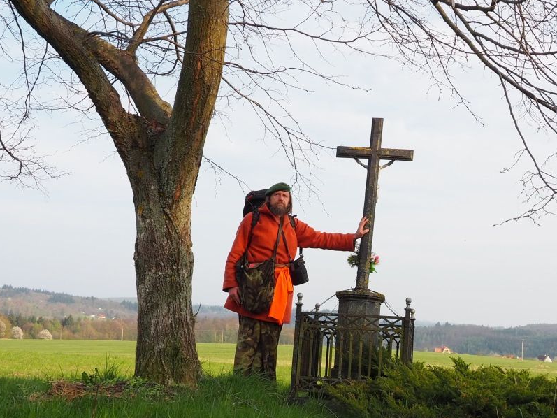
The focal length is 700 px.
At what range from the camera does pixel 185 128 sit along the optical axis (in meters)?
7.47

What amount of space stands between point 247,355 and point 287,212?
187cm

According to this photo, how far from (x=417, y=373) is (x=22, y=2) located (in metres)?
5.46

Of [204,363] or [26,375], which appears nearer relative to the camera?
[26,375]

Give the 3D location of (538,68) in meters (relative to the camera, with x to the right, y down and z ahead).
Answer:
(1.94, -1.05, 5.09)

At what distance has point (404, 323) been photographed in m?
8.05

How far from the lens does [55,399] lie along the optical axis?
5.81 meters

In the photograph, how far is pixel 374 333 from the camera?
316 inches

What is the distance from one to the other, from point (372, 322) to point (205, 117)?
2994 millimetres

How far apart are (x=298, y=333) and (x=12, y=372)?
20.8 ft

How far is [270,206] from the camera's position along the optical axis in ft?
29.1

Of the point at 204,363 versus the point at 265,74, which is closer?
the point at 265,74

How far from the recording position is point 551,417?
530 cm

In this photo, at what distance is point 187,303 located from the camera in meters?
7.63

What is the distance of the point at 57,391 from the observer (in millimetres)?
6485

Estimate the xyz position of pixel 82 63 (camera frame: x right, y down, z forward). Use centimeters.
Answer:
(-205, -153, 771)

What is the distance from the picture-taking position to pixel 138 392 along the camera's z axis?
653 centimetres

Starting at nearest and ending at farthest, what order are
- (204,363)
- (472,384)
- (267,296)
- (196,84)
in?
(472,384) → (196,84) → (267,296) → (204,363)

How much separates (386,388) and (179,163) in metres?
3.20

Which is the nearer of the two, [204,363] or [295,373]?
[295,373]

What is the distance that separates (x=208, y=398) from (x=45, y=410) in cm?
184

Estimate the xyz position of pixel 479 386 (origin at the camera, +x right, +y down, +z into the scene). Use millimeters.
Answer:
(1796, 1584, 6017)

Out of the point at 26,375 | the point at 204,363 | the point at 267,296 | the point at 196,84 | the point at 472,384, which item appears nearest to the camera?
the point at 472,384
